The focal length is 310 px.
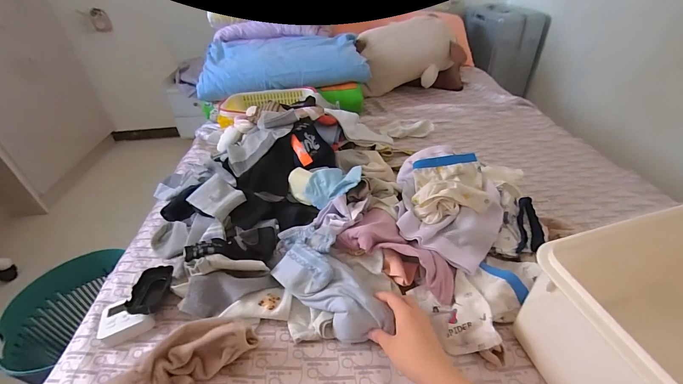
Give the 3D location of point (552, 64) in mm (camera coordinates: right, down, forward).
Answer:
(1039, -629, 1527)

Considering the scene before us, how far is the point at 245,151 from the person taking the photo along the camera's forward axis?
28.48 inches

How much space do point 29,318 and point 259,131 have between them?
805 millimetres

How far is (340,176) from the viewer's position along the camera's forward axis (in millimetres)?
639

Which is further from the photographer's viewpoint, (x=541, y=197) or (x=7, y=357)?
(x=7, y=357)

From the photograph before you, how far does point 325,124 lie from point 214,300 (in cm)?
47.5

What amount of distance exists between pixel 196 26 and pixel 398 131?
1920mm

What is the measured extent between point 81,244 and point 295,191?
67.00 inches

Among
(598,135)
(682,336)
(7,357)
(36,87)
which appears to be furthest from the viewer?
(36,87)

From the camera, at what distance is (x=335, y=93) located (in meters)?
1.042

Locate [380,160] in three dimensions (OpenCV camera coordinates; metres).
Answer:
(0.098, -0.079, 0.770)

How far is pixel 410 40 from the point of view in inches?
44.38

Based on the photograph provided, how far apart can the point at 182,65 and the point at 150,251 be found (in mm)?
1553

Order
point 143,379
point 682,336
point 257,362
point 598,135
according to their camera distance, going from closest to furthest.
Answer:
point 143,379, point 257,362, point 682,336, point 598,135

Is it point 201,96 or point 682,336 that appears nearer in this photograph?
point 682,336

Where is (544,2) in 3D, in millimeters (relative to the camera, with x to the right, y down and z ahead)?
(984, -918, 1503)

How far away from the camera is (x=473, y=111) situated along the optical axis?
107.2 centimetres

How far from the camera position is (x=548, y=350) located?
0.389 meters

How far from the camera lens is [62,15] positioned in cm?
161.6

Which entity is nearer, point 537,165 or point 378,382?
point 378,382

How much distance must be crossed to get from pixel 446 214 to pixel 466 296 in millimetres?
151

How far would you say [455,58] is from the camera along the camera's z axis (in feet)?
3.854

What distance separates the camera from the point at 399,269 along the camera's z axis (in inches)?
19.80
